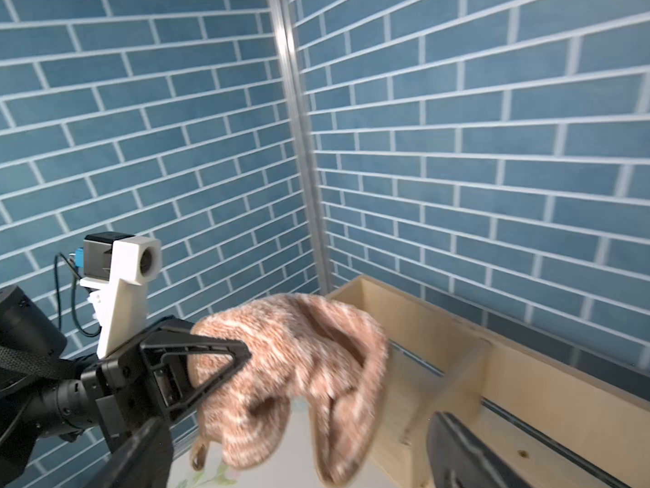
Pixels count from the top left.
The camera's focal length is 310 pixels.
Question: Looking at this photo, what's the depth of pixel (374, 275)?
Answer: roughly 768 mm

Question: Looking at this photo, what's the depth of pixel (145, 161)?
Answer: roughly 554 mm

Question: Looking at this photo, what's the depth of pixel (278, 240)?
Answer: roughly 811 mm

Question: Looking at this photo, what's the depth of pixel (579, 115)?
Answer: roughly 397 mm

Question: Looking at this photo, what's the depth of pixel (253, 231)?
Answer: roughly 754 mm

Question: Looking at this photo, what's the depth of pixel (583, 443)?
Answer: roughly 323 mm

